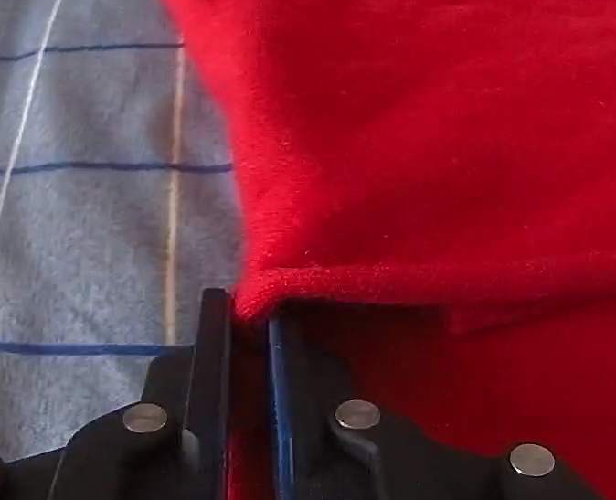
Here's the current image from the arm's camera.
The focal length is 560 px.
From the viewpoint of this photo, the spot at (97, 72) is 0.165 metres away.
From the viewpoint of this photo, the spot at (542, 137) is 0.135 metres away.
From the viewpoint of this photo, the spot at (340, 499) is 0.072 metres away.
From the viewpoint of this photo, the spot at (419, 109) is 0.138 metres away.
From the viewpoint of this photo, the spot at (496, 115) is 0.138 metres away.
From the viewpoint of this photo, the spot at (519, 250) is 0.117 metres away.
